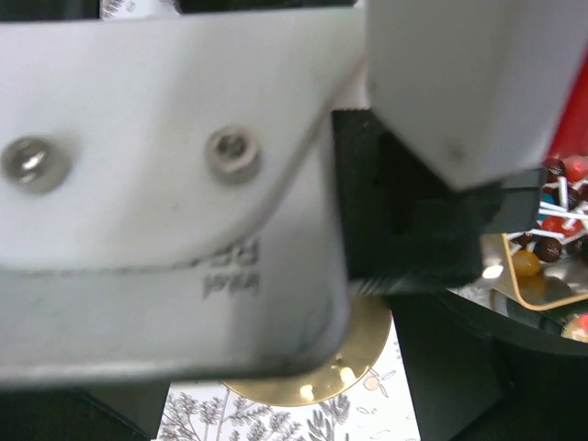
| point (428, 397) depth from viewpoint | 10 cm |
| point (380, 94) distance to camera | 4 cm |
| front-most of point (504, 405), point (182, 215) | point (182, 215) |
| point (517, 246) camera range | 20 cm |
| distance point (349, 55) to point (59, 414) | 8 cm |
